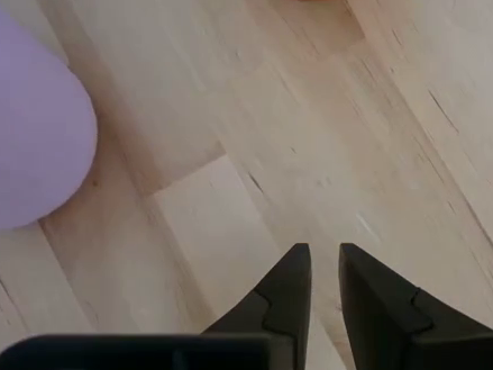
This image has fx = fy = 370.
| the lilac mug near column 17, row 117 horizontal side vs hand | Left. |
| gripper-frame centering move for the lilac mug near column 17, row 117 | 9.7 cm left and 3.9 cm up. |
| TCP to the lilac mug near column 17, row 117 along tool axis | 1.9 cm. |
